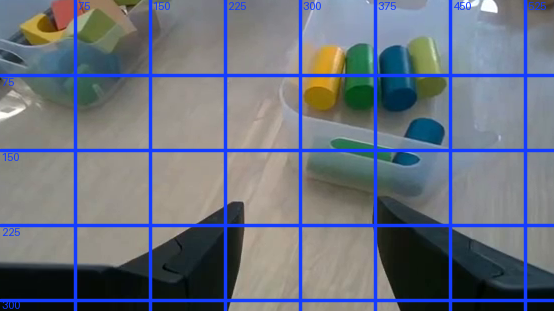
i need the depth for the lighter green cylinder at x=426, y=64 Looks like 30.0 cm.
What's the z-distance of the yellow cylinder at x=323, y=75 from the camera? Approximately 29.3 cm.
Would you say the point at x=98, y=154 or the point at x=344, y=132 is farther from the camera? The farther one is the point at x=98, y=154.
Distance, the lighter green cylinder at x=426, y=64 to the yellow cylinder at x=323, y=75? Somewhere around 9.6 cm.
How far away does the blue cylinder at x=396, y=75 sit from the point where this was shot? Maybe 29.2 cm.
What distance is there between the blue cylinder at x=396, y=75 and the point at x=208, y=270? It comes to 27.3 cm.
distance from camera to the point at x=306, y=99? It's roughly 29.9 cm from the lens.
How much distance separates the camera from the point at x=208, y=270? 6.7 cm or so.
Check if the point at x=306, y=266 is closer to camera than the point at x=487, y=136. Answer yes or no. yes
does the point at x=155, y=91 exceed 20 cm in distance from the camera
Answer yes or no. yes
